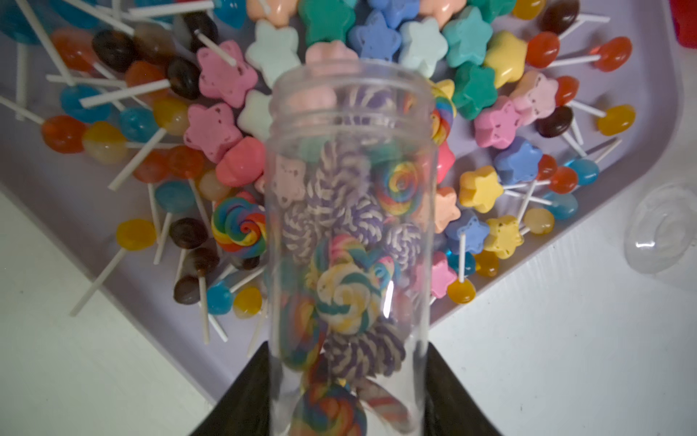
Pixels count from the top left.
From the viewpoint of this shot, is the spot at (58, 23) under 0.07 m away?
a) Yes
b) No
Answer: b
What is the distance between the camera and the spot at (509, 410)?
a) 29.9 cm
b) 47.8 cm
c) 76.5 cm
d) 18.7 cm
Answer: d
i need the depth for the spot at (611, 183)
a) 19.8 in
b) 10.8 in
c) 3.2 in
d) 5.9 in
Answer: d
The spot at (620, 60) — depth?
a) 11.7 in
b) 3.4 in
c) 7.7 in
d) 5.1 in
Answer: d
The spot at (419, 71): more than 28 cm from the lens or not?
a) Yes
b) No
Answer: b
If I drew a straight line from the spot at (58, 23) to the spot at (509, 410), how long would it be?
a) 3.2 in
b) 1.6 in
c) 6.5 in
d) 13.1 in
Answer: d
